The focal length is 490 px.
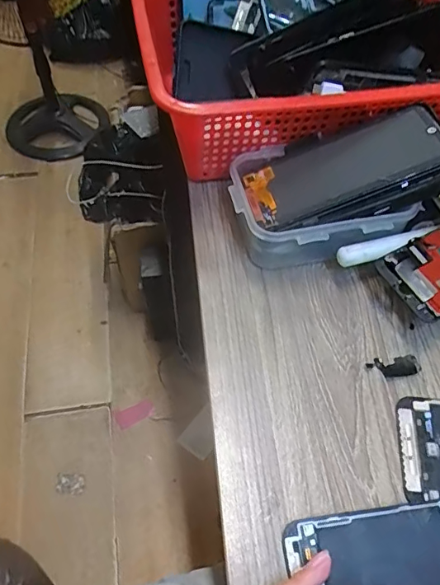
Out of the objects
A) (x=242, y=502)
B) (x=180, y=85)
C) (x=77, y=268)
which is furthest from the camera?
(x=77, y=268)

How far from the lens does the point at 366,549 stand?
0.927 ft

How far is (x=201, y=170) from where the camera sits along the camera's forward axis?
0.435m

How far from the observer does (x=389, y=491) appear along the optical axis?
0.306 meters

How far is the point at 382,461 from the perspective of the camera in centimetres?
31.6

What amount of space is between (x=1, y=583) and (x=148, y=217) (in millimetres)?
696

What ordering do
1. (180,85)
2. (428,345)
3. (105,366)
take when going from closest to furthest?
1. (428,345)
2. (180,85)
3. (105,366)

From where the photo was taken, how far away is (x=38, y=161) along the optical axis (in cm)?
146.2

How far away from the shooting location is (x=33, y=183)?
146.6cm

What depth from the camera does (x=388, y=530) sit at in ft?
0.944

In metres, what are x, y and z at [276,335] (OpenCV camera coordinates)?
(0.043, 0.033, 0.368)

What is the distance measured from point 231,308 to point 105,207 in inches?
26.97

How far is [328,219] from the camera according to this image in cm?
36.4

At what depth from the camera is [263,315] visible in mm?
378

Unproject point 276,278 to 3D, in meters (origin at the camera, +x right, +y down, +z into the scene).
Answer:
(0.046, -0.012, 0.400)

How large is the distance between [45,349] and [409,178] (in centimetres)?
100.1

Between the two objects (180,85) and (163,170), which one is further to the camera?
(163,170)

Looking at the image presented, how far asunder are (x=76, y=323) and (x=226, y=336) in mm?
917

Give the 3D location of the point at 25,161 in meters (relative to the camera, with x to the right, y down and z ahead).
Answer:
(-0.566, -0.382, 1.465)

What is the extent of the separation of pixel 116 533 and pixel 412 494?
80.7cm

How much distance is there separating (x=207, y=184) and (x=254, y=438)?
0.233 meters

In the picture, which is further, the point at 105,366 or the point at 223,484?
the point at 105,366

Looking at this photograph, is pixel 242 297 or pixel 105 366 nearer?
pixel 242 297
